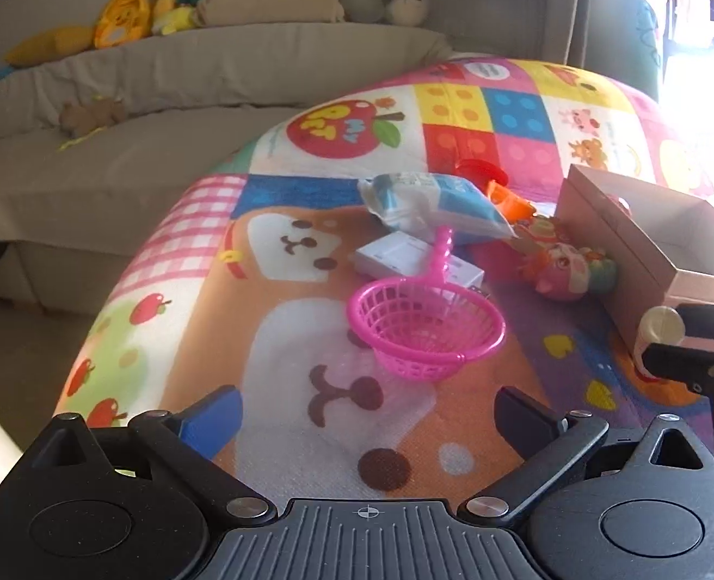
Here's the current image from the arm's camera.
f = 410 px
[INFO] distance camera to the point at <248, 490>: 6.7 centimetres.
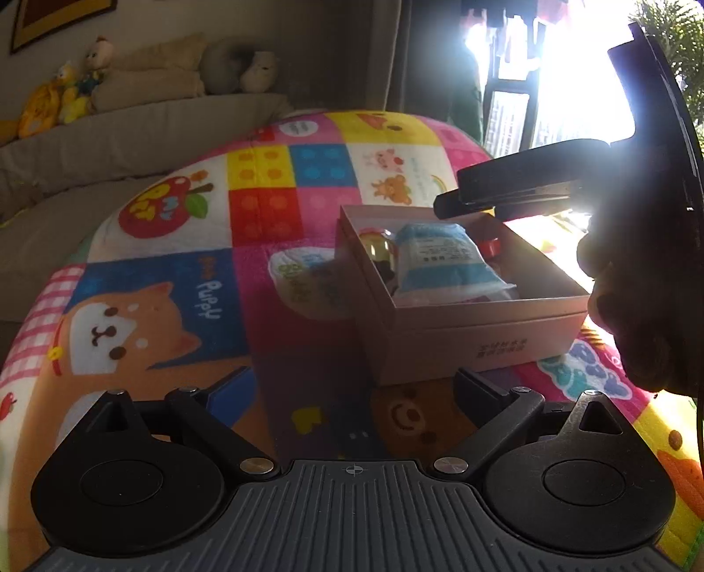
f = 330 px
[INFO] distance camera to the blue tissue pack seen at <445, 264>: 25.0 centimetres.
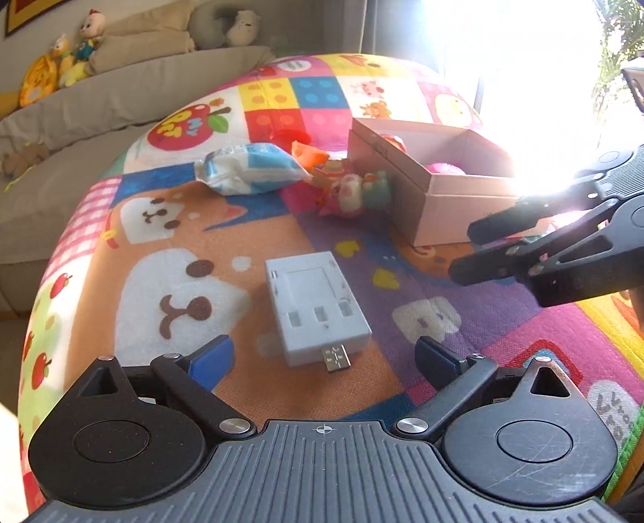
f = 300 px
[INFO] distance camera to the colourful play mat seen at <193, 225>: 26.9 centimetres.
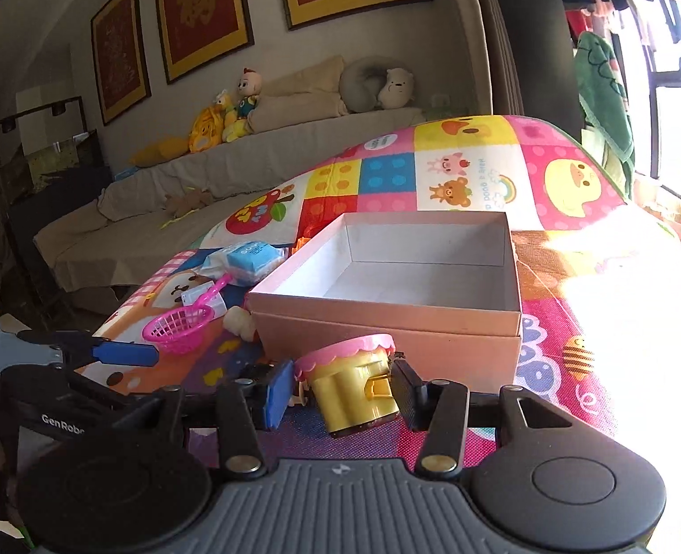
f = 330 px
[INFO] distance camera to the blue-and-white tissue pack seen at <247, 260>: 40.8 centimetres.
